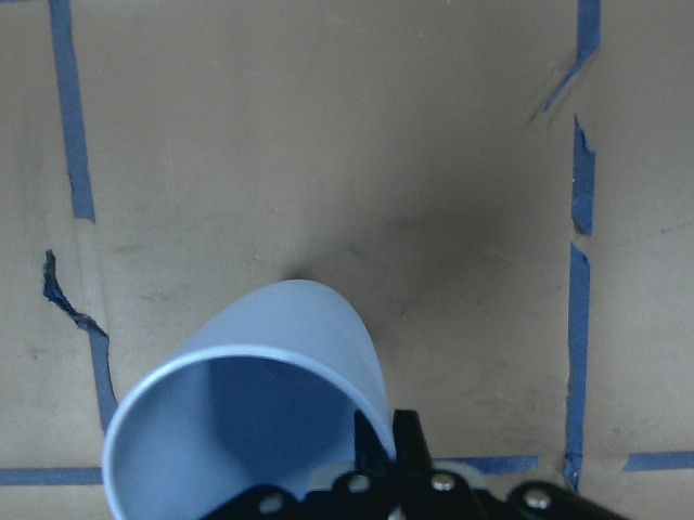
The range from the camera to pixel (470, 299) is 24 cm.
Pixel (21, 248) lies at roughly 24 cm from the camera.
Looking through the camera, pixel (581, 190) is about 23 cm away.
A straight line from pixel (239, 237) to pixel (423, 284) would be 9 cm long.
